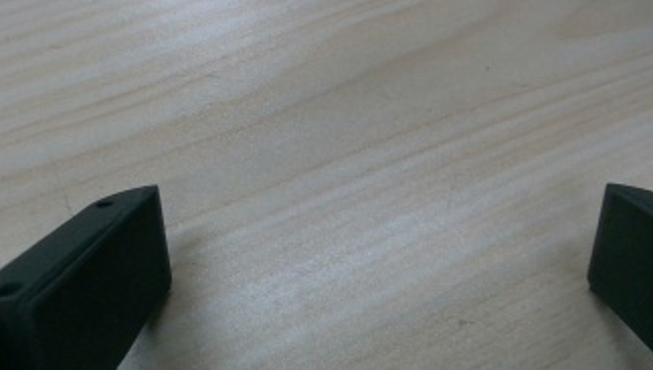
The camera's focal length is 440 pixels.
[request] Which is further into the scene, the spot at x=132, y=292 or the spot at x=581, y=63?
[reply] spot at x=581, y=63
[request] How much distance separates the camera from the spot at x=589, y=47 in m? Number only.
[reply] 0.125
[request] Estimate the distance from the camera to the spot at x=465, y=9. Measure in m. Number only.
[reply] 0.132
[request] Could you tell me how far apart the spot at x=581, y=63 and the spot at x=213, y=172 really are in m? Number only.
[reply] 0.108
